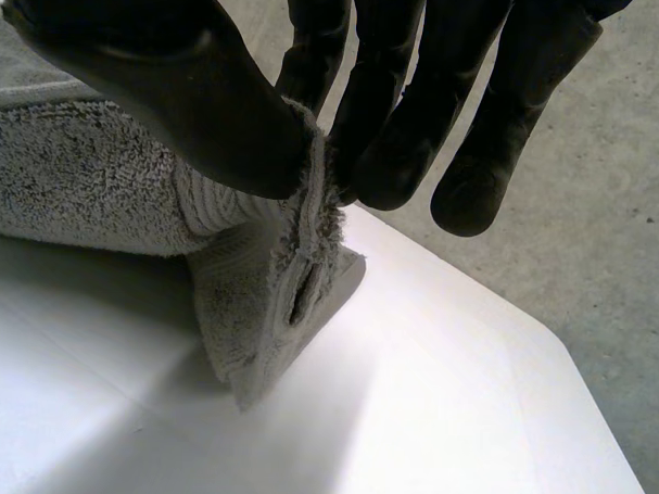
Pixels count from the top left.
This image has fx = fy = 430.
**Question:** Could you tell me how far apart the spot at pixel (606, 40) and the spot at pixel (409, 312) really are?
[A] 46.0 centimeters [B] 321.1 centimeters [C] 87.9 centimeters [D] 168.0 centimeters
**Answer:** A

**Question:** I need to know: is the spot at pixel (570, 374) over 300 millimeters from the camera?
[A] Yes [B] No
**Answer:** A

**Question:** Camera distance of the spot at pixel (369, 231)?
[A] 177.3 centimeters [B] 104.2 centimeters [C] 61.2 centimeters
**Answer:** C

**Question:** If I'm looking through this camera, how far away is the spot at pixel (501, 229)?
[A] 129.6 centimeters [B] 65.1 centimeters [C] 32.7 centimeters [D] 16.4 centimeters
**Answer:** B

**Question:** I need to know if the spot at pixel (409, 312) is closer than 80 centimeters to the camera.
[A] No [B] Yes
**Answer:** B

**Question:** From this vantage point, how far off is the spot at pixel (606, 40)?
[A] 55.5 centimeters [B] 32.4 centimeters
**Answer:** A

